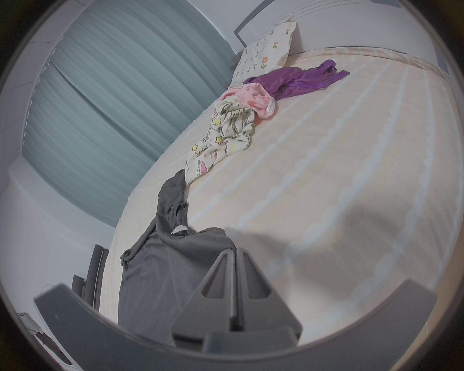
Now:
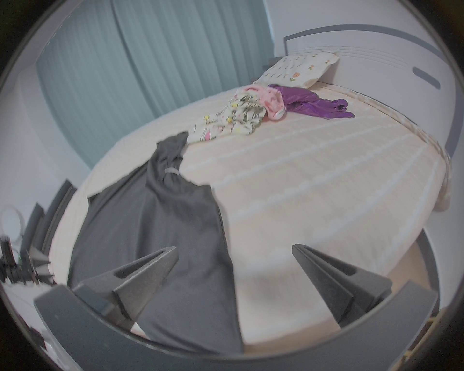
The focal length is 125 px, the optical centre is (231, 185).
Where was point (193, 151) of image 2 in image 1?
[195, 191]
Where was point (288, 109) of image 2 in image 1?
[276, 98]
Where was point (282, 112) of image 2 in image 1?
[272, 105]
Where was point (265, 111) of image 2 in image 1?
[253, 112]
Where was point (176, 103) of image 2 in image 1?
[167, 140]
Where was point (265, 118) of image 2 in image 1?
[257, 120]
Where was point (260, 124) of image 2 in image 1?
[254, 129]
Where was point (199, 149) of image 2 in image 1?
[200, 186]
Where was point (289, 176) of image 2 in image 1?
[320, 189]
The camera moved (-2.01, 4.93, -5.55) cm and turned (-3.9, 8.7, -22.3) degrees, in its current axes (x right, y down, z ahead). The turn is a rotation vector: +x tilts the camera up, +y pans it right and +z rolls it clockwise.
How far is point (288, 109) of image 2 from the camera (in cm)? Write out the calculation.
Same point in image 1: (276, 98)
Lens distortion: too large to triangulate
Estimated depth ≈ 39.2 cm
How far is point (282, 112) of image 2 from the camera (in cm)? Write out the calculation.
Same point in image 1: (272, 105)
Lens distortion: too large to triangulate
Estimated depth ≈ 34.4 cm
